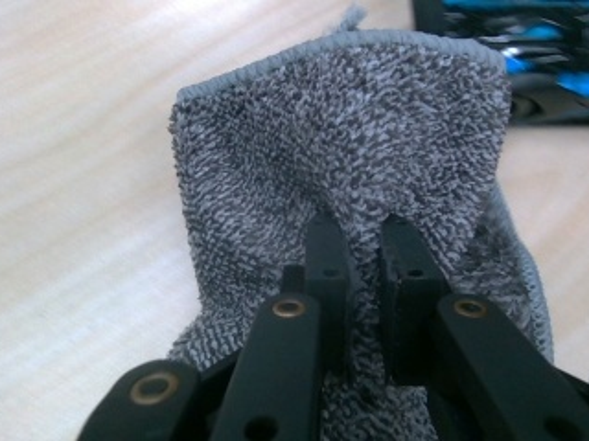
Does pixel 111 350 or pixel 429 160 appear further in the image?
pixel 111 350

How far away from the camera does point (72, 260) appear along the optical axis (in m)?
0.150

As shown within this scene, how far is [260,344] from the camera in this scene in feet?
0.203

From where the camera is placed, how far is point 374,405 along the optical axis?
83 mm

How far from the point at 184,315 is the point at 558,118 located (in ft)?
0.551

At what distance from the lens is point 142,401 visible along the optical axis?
0.055 meters

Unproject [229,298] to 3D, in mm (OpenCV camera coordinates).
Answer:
(-17, 21, 107)

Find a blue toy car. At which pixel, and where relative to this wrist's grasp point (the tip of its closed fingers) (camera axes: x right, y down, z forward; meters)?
(575, 56), offset (0.091, -0.071, 0.033)

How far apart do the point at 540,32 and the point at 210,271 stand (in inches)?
5.92

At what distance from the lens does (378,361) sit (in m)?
0.086

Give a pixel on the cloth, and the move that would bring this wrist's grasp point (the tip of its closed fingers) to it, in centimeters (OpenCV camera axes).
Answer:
(343, 138), offset (-0.5, -2.7, -1.9)

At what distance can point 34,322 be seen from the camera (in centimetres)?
14.4

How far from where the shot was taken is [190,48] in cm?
17.6

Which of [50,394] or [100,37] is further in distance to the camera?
[100,37]

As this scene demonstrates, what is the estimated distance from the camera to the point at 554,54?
0.478 feet

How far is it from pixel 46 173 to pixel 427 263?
14.9cm

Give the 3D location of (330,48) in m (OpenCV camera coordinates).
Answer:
(0.009, -0.040, 0.093)

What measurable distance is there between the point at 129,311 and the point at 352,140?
102 millimetres

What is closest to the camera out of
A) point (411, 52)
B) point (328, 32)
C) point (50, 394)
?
point (411, 52)
